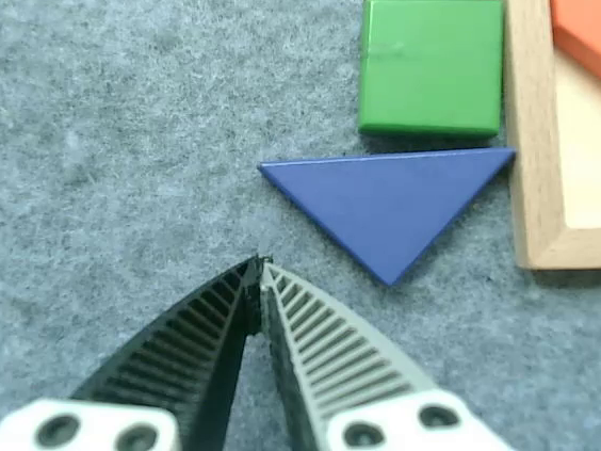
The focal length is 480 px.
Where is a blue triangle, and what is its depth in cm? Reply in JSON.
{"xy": [384, 205], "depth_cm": 11.6}
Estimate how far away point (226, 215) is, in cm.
12.9
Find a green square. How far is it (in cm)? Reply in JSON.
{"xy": [431, 50], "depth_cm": 11.8}
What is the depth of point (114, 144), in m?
0.132
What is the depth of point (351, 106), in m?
0.128
